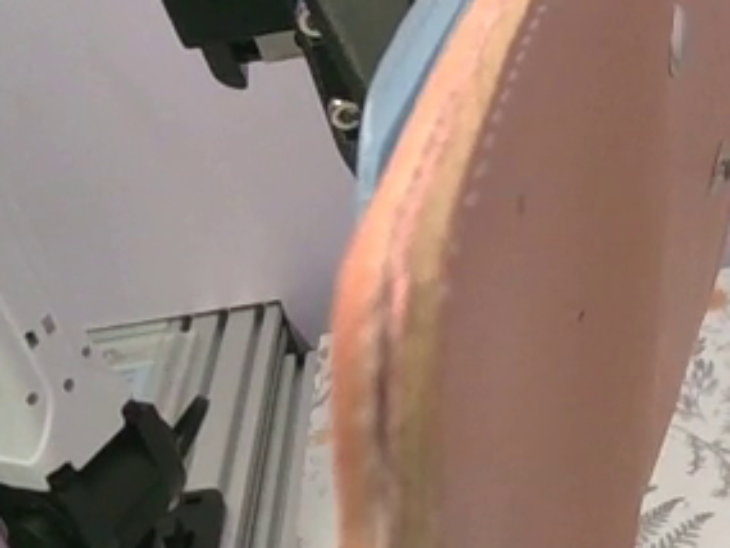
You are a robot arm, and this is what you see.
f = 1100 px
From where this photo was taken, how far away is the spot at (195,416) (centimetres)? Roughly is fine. 76 cm
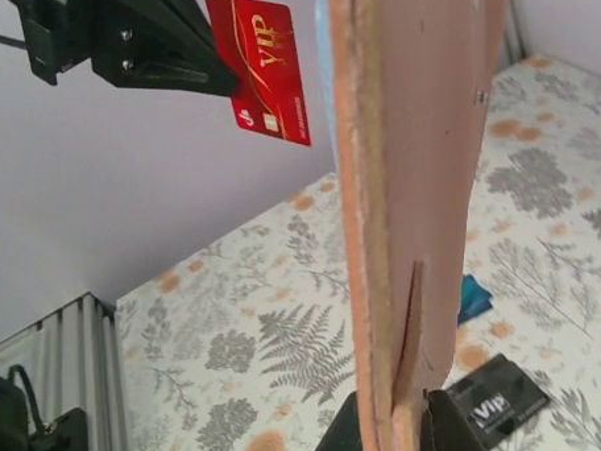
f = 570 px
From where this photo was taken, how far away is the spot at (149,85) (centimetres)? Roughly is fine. 34 cm
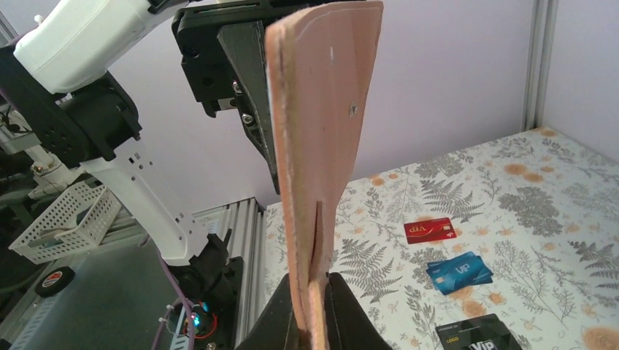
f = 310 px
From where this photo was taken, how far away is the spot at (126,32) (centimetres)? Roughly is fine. 27 cm
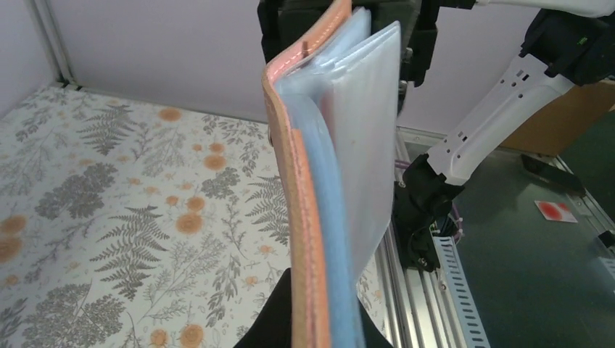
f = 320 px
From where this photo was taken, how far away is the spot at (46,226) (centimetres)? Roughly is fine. 46 cm
